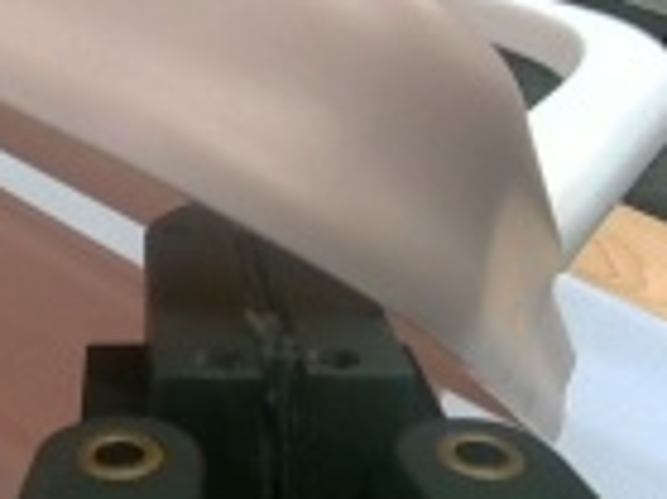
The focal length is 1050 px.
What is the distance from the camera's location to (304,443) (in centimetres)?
8.0

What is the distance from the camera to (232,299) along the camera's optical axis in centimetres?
9.2

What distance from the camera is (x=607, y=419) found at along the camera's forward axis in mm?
391

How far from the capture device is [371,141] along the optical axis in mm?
77

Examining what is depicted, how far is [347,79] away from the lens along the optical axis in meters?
0.076

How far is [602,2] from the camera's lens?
1.761 m

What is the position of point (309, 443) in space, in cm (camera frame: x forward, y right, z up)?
(8.0, -0.2, -1.5)

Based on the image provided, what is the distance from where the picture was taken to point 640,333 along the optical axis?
16.68 inches

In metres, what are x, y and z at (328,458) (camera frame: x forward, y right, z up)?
(0.080, -0.001, -0.016)

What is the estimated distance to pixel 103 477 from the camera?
0.067 m

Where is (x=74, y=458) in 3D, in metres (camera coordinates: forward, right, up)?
(0.069, -0.018, -0.014)

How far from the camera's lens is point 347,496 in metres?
0.081
